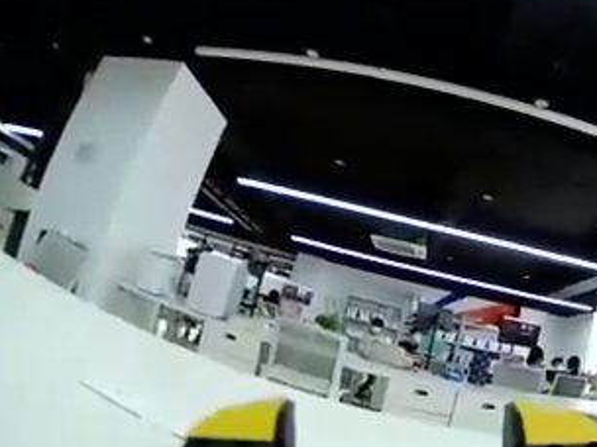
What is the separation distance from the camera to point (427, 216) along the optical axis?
4.522 metres

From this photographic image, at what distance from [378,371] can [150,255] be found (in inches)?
68.79

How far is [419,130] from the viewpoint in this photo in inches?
126.36

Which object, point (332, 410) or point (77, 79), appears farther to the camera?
point (77, 79)

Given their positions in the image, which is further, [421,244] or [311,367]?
[421,244]

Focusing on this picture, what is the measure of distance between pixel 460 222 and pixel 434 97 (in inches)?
80.67

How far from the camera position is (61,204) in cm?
306.1

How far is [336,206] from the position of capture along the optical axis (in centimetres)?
469.6

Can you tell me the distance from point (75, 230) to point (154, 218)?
2.336ft

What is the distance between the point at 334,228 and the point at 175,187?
6.207 feet

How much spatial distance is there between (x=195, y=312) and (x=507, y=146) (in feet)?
8.589

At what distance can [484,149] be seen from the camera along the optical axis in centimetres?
310.4

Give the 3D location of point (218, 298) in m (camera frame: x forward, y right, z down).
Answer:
(2.627, -0.527, 0.479)

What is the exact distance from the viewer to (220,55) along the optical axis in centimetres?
310.0

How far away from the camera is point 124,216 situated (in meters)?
3.002

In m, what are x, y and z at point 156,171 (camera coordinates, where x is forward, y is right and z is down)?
(3.274, -1.194, -0.418)

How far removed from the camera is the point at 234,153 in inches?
188.11

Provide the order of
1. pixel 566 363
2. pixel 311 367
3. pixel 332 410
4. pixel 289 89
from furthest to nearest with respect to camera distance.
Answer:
pixel 566 363 > pixel 289 89 > pixel 311 367 > pixel 332 410

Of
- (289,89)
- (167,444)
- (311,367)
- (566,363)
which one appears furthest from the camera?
(566,363)

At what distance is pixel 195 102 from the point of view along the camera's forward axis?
3539mm

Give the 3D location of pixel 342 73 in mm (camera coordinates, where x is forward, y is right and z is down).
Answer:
(2919, 292, -1111)

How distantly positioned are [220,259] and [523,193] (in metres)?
2.742

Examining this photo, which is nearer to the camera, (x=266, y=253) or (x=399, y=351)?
(x=399, y=351)
